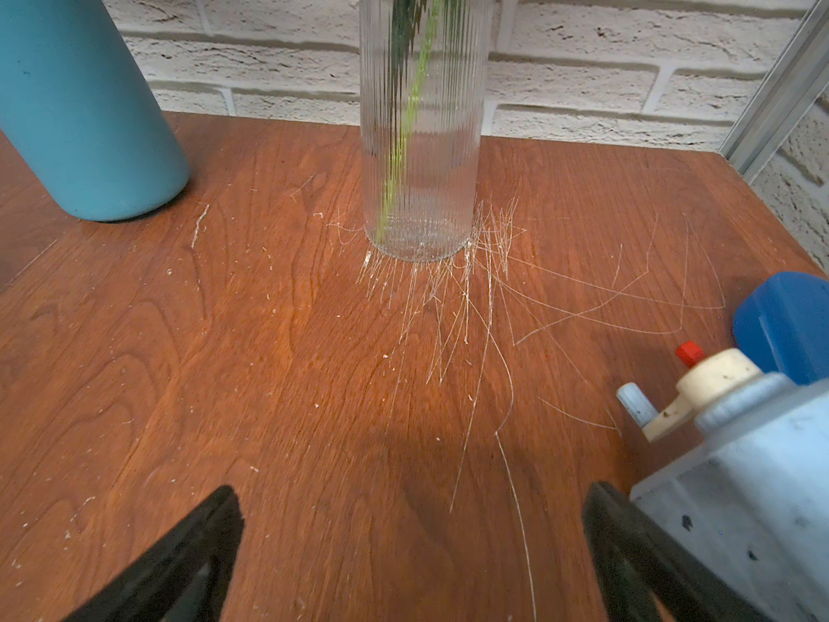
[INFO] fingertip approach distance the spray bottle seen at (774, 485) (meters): 0.006
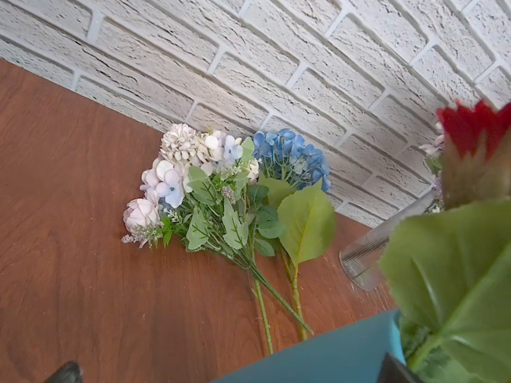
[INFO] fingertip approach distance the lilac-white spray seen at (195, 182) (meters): 0.265
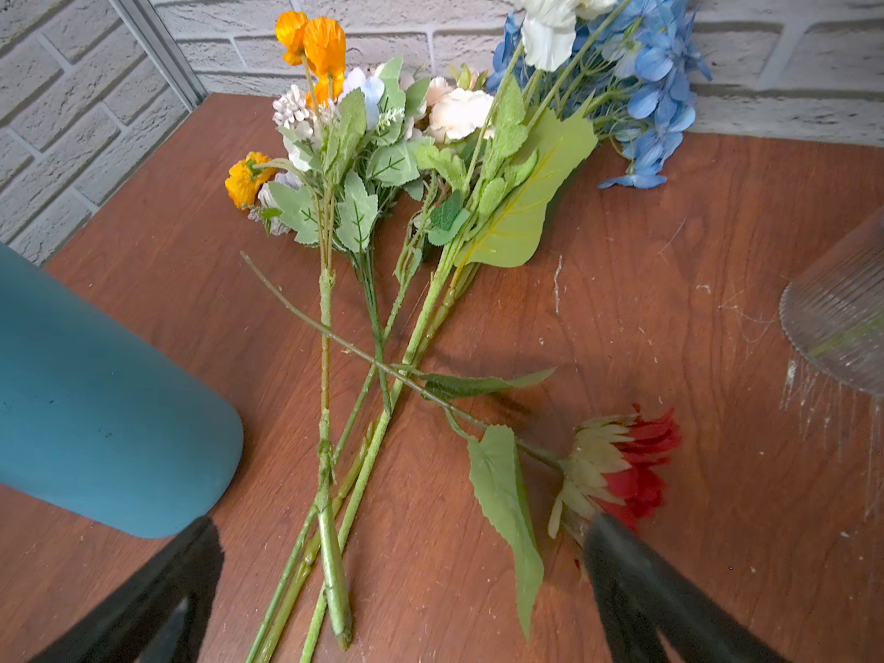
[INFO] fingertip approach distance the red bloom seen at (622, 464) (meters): 0.060
